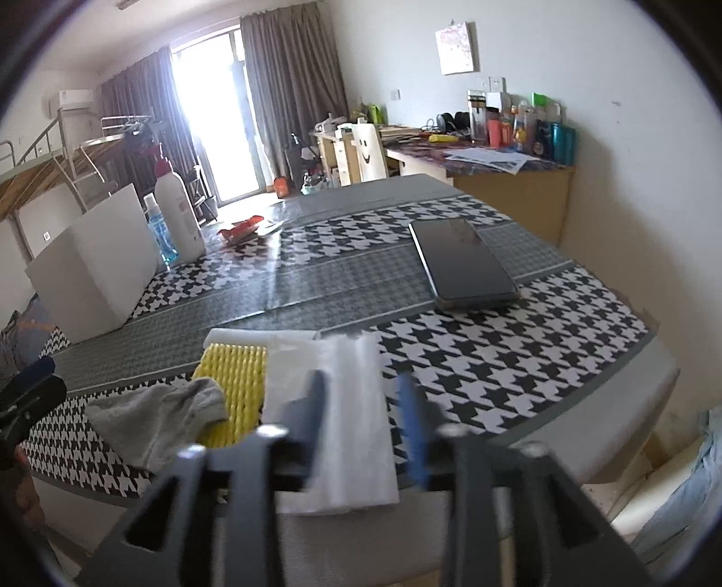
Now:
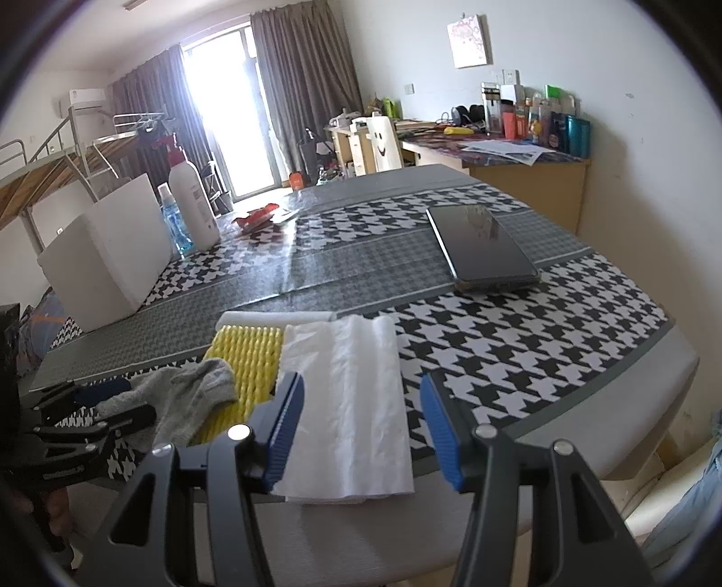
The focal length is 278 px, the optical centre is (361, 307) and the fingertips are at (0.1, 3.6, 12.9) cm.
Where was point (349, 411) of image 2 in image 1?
[335, 427]
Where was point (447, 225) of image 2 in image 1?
[429, 240]
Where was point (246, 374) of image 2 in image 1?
[235, 393]
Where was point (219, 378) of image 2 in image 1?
[210, 397]
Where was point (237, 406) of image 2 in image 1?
[228, 424]
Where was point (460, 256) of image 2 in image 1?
[441, 272]
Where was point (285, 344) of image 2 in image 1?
[272, 363]
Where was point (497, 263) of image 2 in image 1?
[477, 280]
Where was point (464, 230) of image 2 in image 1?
[445, 245]
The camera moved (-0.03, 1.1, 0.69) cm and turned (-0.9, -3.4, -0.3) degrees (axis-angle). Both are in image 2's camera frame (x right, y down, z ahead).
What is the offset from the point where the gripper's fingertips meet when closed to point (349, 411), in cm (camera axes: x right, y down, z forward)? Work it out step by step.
In image 1: (335, 427)
Lens distortion: too large to triangulate
Depth: about 13.7 cm
Right of the camera: about -0.6 cm
Down from the camera: about 5.4 cm
Offset = (right, down, depth) - fingertips = (-0.6, 5.4, 13.7) - (0.1, 3.6, 12.9) = (-0.7, 1.8, 0.8) cm
Would closing now pinch that exact spot? no
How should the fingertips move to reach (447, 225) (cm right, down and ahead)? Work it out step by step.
In image 1: (429, 240)
Lens distortion: too large to triangulate
Depth: about 27.2 cm
Right of the camera: about 9.1 cm
Down from the camera: about -8.7 cm
Offset = (right, down, depth) - fingertips = (9.1, -8.7, 27.2) - (0.1, 3.6, 12.9) = (9.0, -12.3, 14.3) cm
Would closing now pinch that exact spot? no
